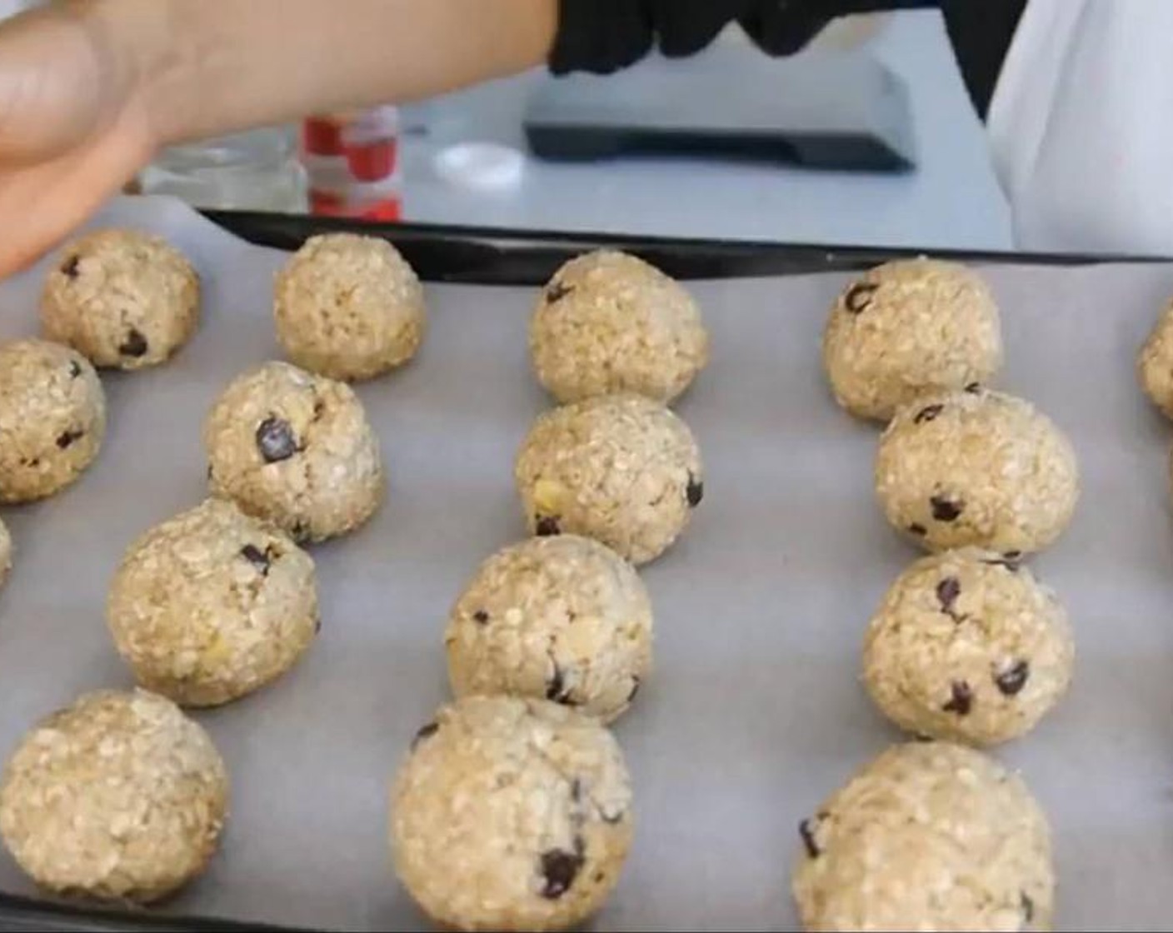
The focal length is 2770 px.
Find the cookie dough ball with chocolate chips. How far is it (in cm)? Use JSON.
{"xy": [212, 605], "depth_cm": 62.0}
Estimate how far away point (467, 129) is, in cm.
91.2
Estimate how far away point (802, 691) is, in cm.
62.1
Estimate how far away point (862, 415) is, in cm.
69.4
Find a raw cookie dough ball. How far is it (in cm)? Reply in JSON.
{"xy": [552, 627], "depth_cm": 60.1}
